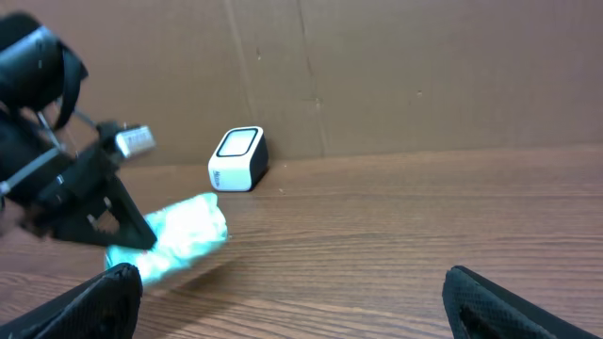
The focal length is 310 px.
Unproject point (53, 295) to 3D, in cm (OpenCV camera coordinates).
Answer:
(-32.8, 17.0, 40.4)

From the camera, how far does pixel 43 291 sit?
414 millimetres

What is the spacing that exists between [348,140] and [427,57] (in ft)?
0.693

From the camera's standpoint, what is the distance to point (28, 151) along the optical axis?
25.2cm

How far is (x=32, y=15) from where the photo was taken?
2.453 ft

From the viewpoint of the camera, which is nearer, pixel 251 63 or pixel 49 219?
pixel 49 219

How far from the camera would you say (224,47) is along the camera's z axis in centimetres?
62.7

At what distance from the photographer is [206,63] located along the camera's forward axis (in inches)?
25.81

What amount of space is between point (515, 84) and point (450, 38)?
13.3cm

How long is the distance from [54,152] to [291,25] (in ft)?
1.458

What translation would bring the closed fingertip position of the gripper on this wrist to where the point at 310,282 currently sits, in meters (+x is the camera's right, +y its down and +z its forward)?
(0.013, 0.094, 0.250)

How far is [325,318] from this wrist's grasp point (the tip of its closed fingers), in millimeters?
234

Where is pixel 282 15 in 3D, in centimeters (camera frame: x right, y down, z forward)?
(-3.1, -28.4, 56.6)

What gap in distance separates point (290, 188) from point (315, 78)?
0.731 feet

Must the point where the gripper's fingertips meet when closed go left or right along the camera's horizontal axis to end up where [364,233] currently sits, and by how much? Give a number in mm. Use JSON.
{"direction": "right", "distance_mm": 87}

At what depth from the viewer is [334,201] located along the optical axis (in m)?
0.491

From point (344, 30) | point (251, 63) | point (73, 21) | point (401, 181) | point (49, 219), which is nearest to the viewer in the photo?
point (49, 219)

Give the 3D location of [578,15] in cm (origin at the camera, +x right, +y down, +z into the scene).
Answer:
(40.8, -22.3, 44.4)

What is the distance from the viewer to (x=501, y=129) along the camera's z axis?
540 mm

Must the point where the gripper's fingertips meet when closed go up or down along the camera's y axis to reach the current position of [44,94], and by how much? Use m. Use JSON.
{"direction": "up", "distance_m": 0.099}

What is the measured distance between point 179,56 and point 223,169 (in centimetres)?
29.3

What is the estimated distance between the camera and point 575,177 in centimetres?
43.1

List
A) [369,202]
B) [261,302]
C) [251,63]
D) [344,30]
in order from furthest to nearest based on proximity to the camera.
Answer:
1. [251,63]
2. [344,30]
3. [369,202]
4. [261,302]

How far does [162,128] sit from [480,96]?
0.710 m

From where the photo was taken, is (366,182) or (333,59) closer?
(366,182)

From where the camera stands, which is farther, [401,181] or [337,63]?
[337,63]

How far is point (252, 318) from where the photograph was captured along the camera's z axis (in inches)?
12.34
